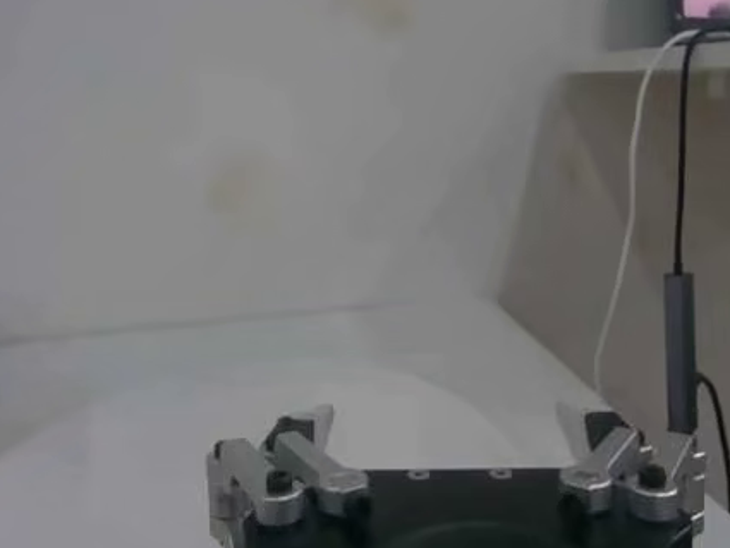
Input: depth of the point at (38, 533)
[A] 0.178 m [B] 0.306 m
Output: B
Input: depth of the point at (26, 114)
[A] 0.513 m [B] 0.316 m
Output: A
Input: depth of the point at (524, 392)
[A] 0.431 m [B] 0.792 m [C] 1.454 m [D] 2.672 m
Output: A
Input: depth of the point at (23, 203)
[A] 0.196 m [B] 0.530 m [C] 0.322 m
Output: B
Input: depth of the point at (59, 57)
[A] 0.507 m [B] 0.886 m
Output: A
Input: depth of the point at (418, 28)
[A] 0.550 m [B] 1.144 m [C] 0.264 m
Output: A
